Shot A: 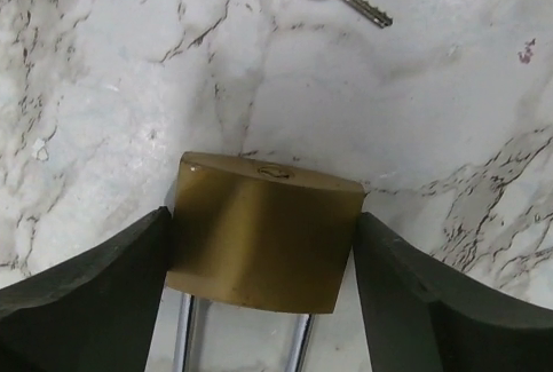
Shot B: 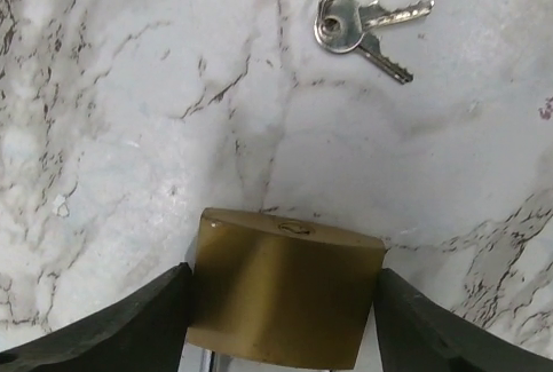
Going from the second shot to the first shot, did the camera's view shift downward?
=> Yes
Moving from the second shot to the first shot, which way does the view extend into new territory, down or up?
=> Down
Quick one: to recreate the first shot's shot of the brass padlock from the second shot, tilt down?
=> Yes
